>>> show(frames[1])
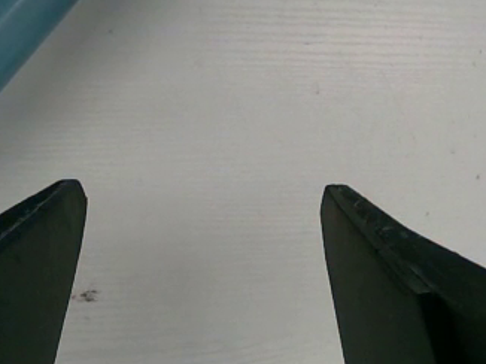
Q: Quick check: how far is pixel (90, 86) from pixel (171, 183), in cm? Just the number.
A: 6.2
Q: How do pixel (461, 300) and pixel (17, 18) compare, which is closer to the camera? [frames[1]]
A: pixel (461, 300)
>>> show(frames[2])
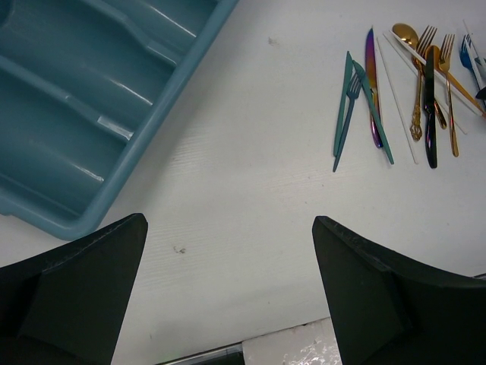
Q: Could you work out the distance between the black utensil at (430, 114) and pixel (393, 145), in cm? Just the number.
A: 9.5
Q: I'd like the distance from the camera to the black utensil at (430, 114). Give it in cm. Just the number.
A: 50.7
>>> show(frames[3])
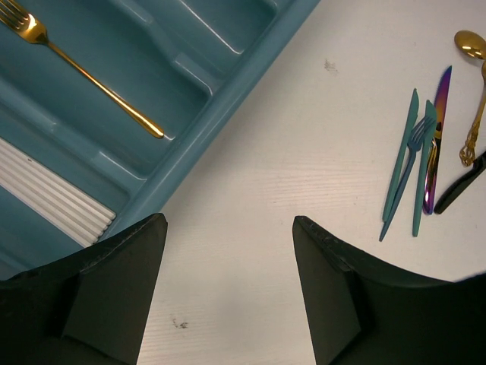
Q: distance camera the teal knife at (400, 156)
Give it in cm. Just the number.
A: 38.7
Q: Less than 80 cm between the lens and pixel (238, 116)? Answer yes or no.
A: yes
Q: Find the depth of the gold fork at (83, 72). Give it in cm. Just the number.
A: 29.6
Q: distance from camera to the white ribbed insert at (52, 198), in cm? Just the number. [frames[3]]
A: 28.8
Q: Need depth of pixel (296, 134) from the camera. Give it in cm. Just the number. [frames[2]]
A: 46.1
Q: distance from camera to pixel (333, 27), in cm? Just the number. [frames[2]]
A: 49.8
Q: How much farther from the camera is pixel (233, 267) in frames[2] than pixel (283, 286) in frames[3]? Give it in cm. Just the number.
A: 7.2
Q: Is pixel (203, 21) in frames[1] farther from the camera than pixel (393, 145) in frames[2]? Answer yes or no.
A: no
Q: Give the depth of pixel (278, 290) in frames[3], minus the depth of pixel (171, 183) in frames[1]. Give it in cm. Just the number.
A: 5.2
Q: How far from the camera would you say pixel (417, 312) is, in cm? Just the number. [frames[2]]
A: 6.3
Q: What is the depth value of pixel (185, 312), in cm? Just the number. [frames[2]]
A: 39.8
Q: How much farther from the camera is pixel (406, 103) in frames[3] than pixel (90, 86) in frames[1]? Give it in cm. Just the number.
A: 12.9
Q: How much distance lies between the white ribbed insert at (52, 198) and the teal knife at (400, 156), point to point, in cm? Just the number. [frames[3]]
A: 41.0
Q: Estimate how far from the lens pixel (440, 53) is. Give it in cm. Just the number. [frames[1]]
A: 32.5
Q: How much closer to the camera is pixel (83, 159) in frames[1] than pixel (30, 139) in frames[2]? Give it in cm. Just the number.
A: 10.2
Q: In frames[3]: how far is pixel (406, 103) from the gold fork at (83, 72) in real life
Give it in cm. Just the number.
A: 39.6
